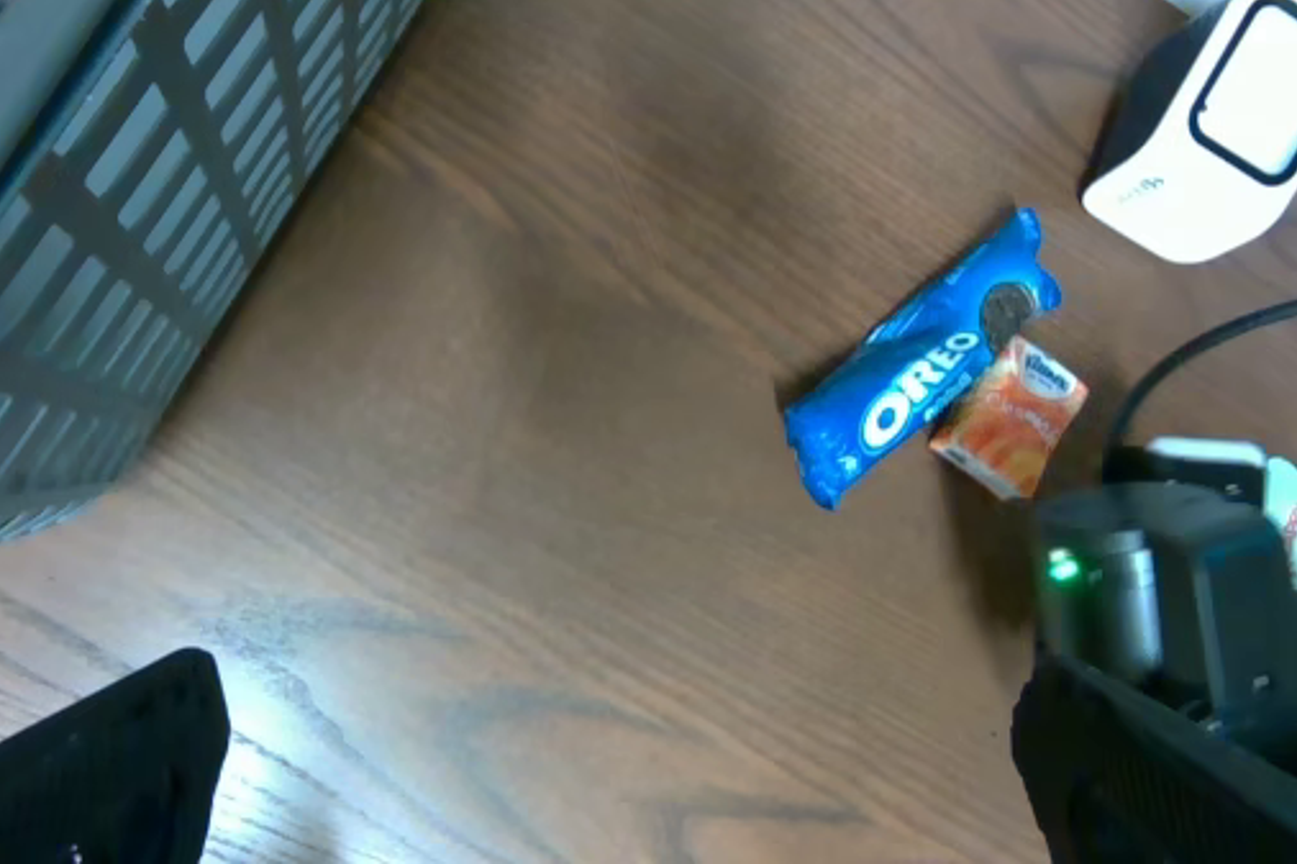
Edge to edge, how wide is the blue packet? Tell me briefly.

5.3 centimetres

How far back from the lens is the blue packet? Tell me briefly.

Somewhere near 41.2 centimetres.

